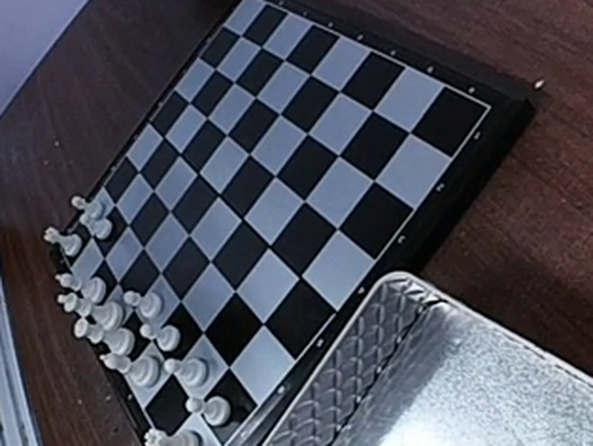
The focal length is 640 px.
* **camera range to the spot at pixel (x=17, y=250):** 583 mm
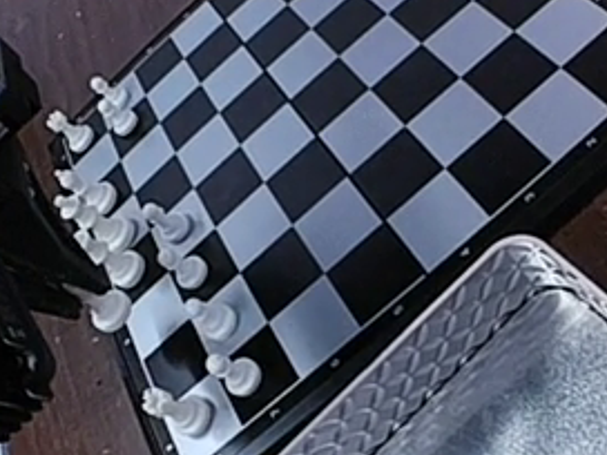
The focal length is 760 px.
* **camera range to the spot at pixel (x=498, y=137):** 291 mm
